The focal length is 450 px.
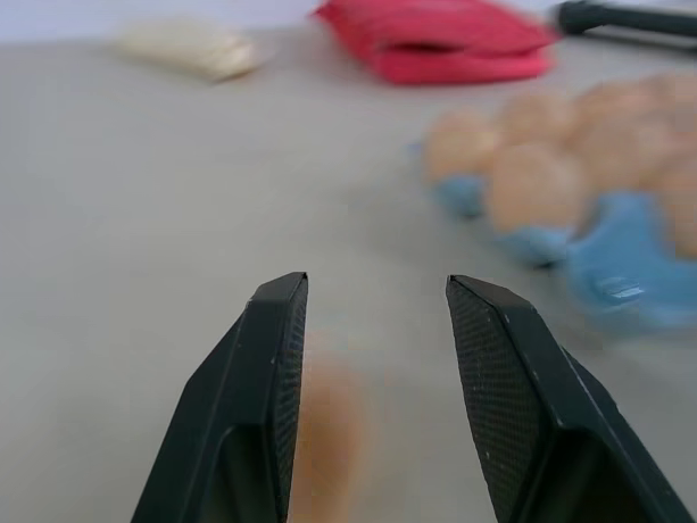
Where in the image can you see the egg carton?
[622, 284]

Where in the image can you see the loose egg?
(324,442)

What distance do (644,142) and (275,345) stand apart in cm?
21.4

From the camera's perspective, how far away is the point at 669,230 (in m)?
0.173

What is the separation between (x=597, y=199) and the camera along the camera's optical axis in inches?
7.66

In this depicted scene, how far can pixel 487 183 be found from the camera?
20.2 cm

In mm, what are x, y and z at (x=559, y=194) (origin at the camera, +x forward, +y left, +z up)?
(189, -89, 28)

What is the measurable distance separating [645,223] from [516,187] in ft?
0.169

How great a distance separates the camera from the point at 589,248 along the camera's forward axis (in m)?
0.178

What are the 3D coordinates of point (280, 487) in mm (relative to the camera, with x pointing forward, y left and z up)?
(67, 10, -34)

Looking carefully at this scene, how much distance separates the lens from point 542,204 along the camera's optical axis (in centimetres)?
19.3

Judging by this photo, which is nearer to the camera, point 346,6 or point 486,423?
point 486,423

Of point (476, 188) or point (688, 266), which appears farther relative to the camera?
point (476, 188)

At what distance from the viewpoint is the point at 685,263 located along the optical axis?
169 mm

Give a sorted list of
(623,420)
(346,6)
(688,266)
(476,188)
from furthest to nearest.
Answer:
(346,6)
(476,188)
(688,266)
(623,420)

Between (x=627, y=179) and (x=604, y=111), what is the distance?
1.96 inches

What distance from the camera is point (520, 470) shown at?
0.217ft

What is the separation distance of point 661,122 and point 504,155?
0.276 ft

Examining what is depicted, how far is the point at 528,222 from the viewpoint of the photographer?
195mm
